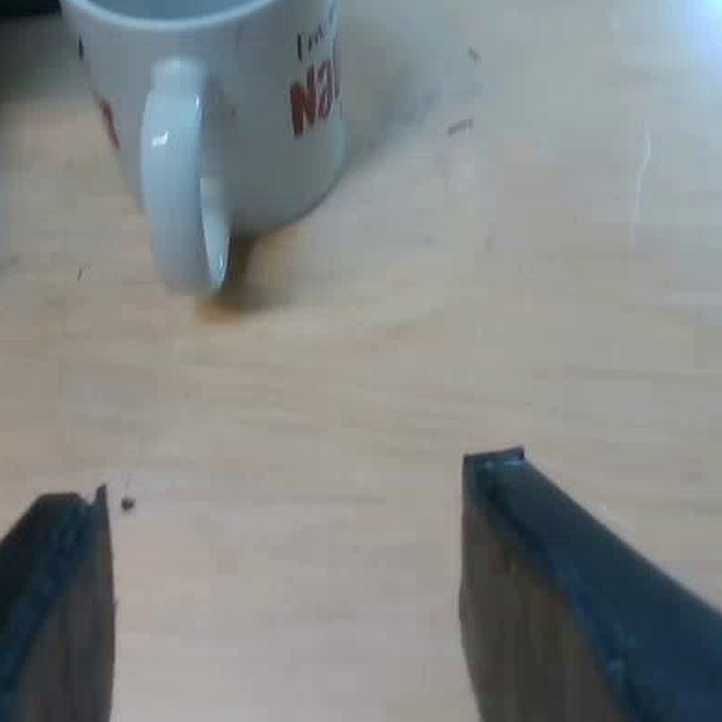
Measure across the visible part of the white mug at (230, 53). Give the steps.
True size: about 7.5 cm
Edges: (97, 104), (336, 14)
Apparent size = sqrt((336 - 97)^2 + (104 - 14)^2) = 255 px
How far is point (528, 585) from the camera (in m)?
0.100
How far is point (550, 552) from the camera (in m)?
0.097
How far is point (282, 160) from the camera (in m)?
0.347
